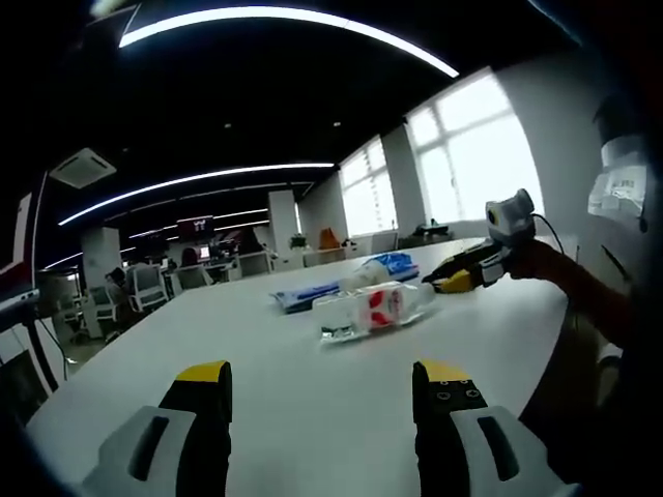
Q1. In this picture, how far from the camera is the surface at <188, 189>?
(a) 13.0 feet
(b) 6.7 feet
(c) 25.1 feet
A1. a

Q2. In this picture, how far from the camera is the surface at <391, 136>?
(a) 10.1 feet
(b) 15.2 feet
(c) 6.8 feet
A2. a

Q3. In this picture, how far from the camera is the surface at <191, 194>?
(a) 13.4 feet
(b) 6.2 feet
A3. a

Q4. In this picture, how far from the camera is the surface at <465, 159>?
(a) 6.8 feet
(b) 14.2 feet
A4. a

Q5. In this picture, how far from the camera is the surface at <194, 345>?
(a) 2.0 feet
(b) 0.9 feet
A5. b

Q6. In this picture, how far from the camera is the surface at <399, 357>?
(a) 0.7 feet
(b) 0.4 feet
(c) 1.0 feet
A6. a

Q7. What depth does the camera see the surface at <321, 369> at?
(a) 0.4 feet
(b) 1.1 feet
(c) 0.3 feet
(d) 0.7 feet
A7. d

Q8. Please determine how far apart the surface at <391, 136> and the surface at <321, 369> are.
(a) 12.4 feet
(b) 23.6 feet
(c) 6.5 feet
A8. a

